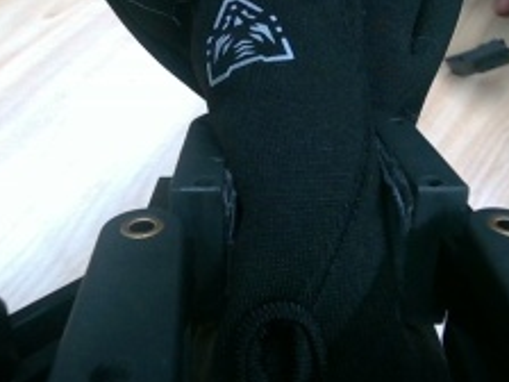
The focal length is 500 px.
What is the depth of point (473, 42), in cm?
37.5
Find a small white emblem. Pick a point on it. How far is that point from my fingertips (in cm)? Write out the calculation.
Where the fingertips would meet: at (307, 168), depth: about 11.2 cm
Small white emblem: at (246, 42), depth: about 9.3 cm
Forward = object depth - fingertip depth = 9.3 - 11.2 = -1.9 cm
Right of the fingertips: about -1.3 cm
Down from the fingertips: about -2.4 cm
Distance = sqrt(forward^2 + right^2 + down^2) = sqrt((-1.9)^2 + (-1.3)^2 + (-2.4)^2) = 3.3 cm
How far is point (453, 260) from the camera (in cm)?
8.1
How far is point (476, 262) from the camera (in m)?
0.07
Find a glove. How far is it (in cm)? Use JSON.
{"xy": [301, 148], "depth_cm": 8.7}
